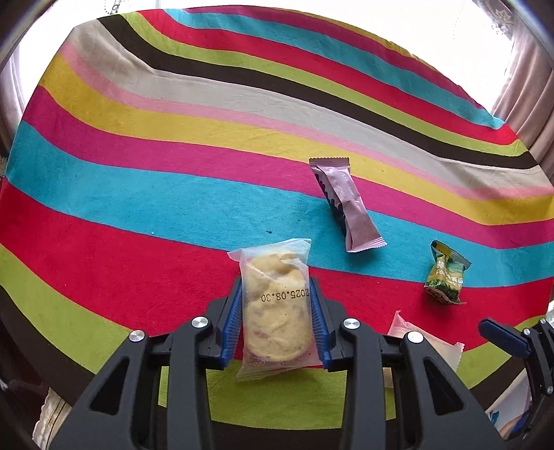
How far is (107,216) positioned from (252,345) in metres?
0.150

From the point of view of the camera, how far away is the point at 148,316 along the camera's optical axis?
0.349ft

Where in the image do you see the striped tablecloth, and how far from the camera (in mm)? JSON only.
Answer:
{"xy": [173, 173], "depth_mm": 167}

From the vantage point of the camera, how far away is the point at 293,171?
0.624ft

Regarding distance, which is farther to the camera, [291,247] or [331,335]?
[291,247]

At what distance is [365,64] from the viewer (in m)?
0.300

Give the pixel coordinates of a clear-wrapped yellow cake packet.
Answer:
[275,312]

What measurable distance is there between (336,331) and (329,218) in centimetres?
10.7

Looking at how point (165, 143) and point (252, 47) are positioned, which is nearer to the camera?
point (165, 143)

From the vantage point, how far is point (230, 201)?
0.161 m

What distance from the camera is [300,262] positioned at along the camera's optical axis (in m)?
0.117

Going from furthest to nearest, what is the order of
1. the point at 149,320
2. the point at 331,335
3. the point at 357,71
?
the point at 357,71
the point at 149,320
the point at 331,335

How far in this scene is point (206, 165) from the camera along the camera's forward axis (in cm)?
17.7

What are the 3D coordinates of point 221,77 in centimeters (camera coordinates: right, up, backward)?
(-7.9, 21.5, -23.7)

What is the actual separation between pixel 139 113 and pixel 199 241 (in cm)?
19.2

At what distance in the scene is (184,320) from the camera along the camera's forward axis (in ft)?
0.362

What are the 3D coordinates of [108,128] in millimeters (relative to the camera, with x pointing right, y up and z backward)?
(-197, 118, -169)

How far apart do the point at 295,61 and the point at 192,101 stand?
0.644 ft

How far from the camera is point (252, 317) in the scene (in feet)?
0.333
